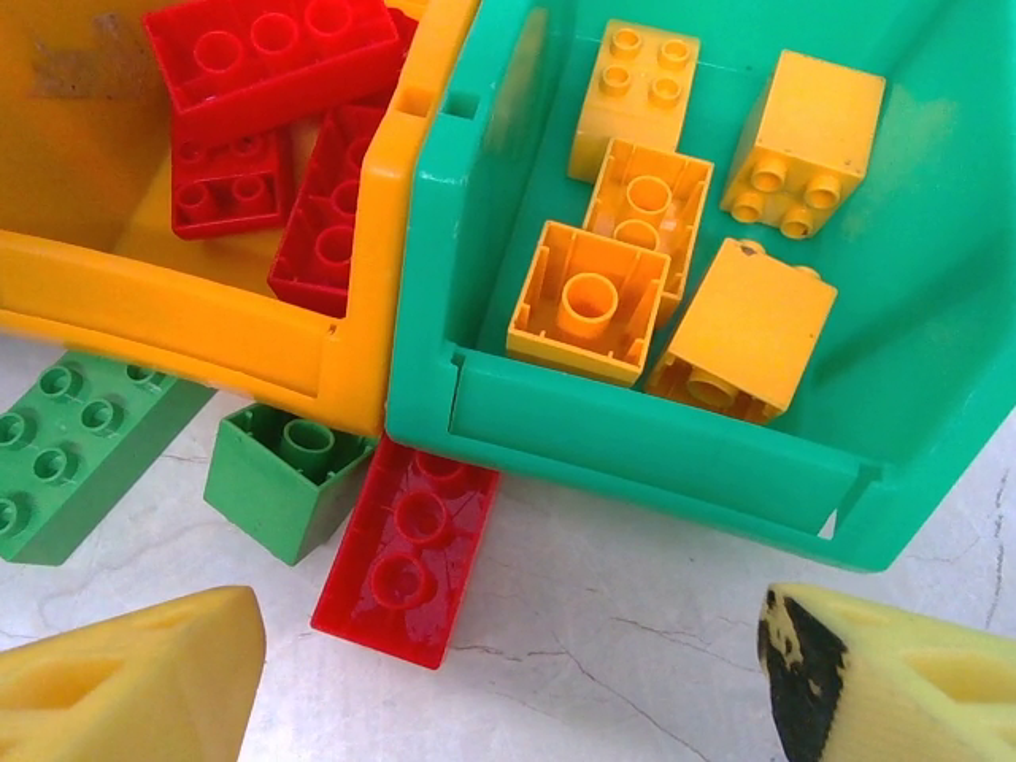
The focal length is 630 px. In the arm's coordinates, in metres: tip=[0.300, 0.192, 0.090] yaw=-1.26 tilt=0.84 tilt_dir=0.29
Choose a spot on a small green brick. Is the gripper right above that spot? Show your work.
Small green brick: pixel (280, 467)
Spot straight below the gripper: (504, 624)
Gap right in the image ≈ -0.053 m
Gap up in the image ≈ 0.035 m
Image right, in the arm's axes = (cos(yaw), sin(yaw)) = (cos(-1.26), sin(-1.26)) = (0.306, -0.952)
Image up, in the arm's axes = (-sin(yaw), cos(yaw)) = (0.952, 0.306)
Move = gap right × image right + gap up × image up = -0.053 × (0.306, -0.952) + 0.035 × (0.952, 0.306) = (0.017, 0.061) m
New position = tip + move = (0.300, 0.192) + (0.017, 0.061) = (0.317, 0.253) m
Length of the move = √(0.017² + 0.061²) = 0.063 m
Lined up (within 0.02 m)? 0.063 ≥ 0.02, so no
